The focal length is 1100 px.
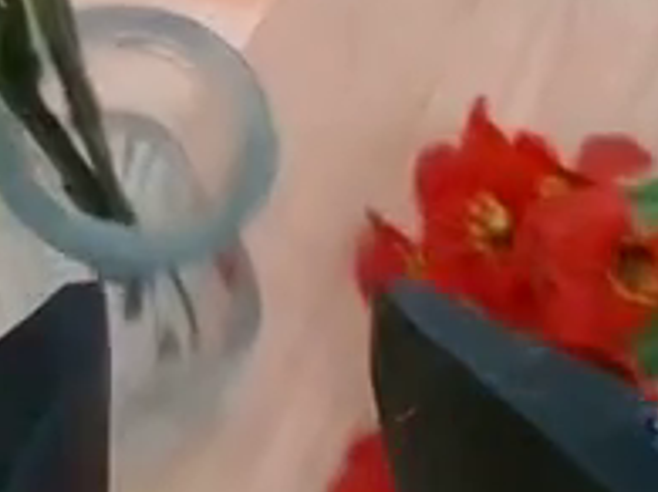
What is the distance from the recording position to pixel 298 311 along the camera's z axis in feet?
0.817

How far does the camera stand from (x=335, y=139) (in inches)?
10.53

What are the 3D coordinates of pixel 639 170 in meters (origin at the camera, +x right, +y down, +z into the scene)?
(0.067, -0.017, 0.257)

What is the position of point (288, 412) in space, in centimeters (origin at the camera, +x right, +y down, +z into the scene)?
(-1.0, 3.5, 24.0)

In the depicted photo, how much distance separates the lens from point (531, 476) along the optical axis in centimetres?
7.8

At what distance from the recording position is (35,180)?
130mm

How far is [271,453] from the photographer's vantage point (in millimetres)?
236

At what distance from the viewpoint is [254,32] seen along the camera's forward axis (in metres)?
0.272

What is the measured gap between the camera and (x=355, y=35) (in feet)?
0.920

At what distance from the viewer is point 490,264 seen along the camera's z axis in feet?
0.697

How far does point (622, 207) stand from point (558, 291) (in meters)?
0.018

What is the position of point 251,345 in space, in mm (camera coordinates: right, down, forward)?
(-18, 21, 242)

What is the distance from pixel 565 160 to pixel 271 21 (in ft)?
0.263

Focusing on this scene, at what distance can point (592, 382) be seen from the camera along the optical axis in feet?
0.286

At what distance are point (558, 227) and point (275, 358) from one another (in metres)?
0.070
